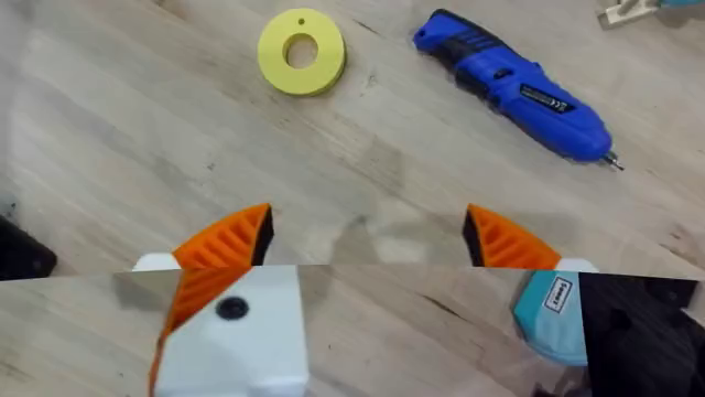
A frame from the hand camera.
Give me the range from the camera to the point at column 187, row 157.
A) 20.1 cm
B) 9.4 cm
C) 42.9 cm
C
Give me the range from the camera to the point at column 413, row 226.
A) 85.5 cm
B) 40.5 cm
B
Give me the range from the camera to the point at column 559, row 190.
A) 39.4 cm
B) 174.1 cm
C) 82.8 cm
A
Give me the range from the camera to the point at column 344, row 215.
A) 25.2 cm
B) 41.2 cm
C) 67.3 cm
B
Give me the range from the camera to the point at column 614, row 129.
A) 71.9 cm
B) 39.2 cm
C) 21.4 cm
B
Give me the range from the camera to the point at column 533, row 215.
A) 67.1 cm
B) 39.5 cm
B
